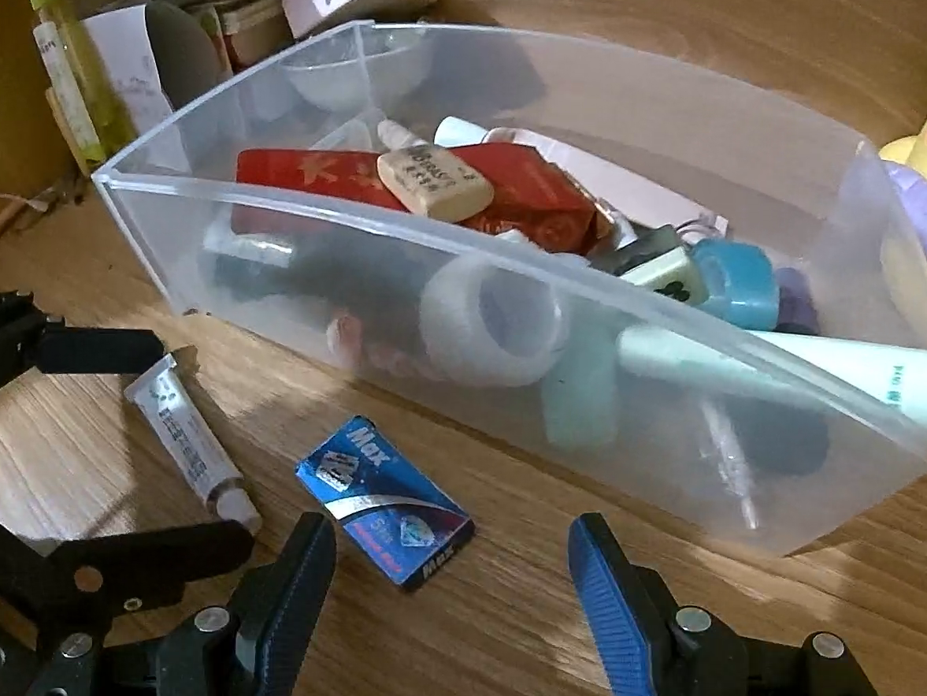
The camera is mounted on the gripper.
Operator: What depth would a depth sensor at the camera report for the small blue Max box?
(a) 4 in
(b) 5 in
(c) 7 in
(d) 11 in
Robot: b
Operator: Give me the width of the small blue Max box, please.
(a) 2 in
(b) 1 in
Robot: b
